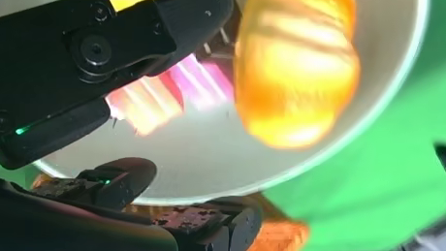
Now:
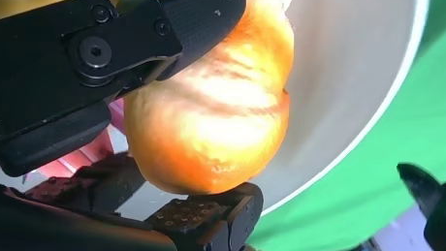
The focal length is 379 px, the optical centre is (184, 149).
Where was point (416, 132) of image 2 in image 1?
out of view
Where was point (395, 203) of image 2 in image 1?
[432, 205]
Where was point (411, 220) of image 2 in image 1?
out of view
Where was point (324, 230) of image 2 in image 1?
[359, 224]
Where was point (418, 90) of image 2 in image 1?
out of view
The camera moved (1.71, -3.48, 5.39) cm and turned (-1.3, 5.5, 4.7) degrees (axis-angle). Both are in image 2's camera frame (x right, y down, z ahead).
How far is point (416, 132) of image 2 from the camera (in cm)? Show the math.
Match in image 1: out of view, so can't triangulate
Depth ≈ 38.2 cm
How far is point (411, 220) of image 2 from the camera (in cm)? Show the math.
Match in image 1: out of view, so can't triangulate
Depth ≈ 252.0 cm
